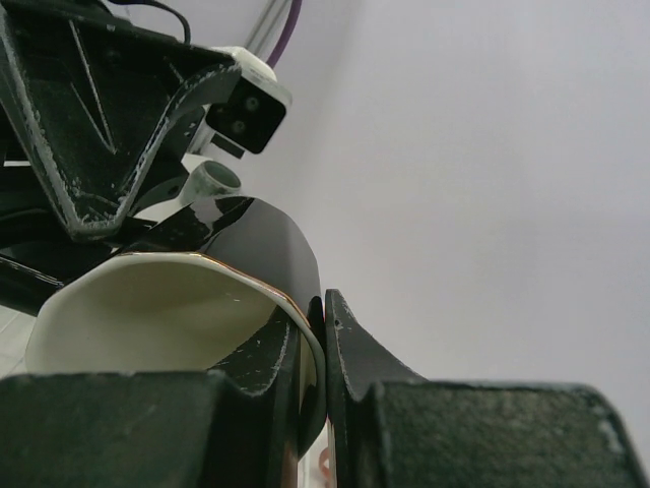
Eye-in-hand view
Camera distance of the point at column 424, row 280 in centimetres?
68.8 cm
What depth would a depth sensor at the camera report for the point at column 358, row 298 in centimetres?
75.9 cm
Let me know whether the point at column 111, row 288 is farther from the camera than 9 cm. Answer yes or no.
yes
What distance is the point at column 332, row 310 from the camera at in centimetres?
12.2 cm
